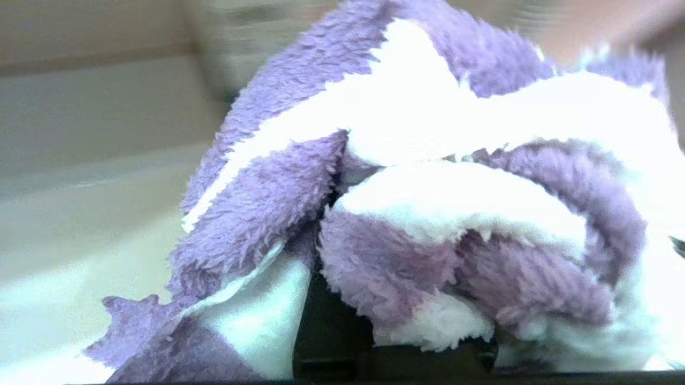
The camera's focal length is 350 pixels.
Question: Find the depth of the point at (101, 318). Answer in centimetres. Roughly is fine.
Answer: Around 34 centimetres.

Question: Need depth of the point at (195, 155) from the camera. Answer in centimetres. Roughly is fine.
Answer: 28 centimetres, roughly.

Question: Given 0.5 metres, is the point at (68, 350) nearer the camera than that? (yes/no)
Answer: Yes

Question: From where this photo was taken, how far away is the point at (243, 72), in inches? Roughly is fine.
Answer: I'd say 12 inches.

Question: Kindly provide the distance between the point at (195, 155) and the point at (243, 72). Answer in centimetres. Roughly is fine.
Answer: 9 centimetres

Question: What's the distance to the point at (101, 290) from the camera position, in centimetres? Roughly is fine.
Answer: The depth is 35 centimetres.

